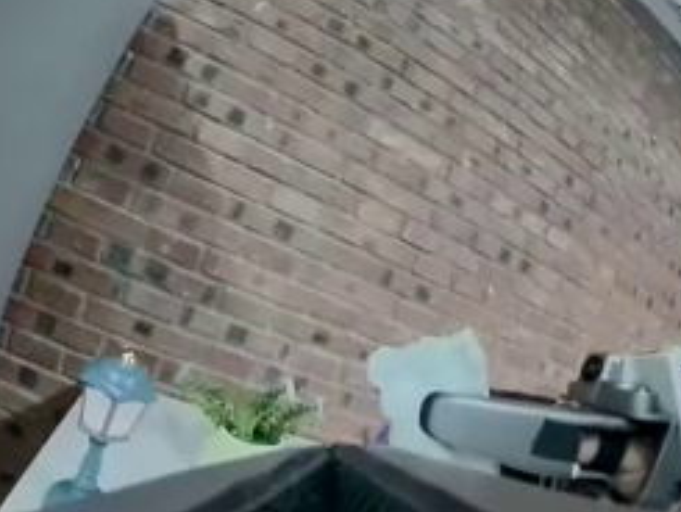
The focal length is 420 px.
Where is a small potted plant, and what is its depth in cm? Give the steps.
Pixel: (251, 424)
Endpoints: (209, 422), (310, 402)
Apparent size = √((310 − 209)² + (422 − 402)²) = 103 px
Physical size ≈ 15.0 cm
Depth = focal length × physical size / apparent size = 420 × 15.0 / 103 = 61.2 cm
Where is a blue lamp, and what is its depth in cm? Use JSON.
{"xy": [115, 388], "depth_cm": 34.4}
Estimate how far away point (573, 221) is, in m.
1.103
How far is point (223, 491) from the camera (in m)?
0.076
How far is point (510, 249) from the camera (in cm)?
102.6
